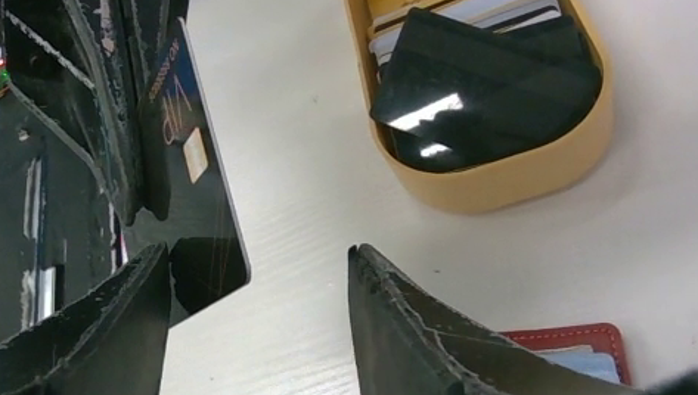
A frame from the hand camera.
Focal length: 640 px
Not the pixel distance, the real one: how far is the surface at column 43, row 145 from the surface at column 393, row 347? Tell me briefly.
approx 0.431 metres
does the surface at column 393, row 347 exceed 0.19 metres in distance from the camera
no
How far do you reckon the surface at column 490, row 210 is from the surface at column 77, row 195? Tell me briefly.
approx 0.272 metres
